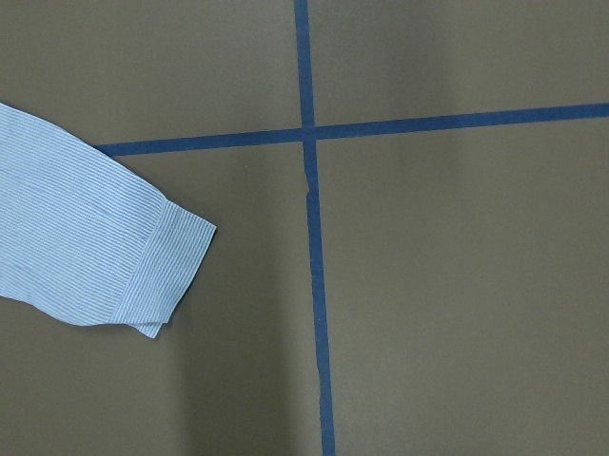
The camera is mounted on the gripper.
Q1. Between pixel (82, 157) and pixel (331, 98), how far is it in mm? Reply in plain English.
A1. Estimated: 199 mm.

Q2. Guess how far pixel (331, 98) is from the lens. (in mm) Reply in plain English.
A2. It's roughly 329 mm from the lens.

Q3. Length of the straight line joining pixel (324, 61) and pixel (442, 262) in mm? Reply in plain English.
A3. Roughly 174 mm.

